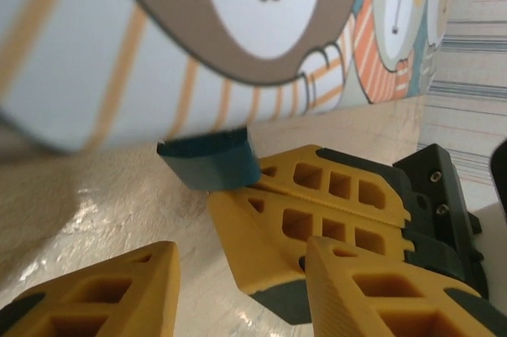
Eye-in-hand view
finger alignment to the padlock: 9 mm left and 28 mm up
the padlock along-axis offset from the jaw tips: 7 mm
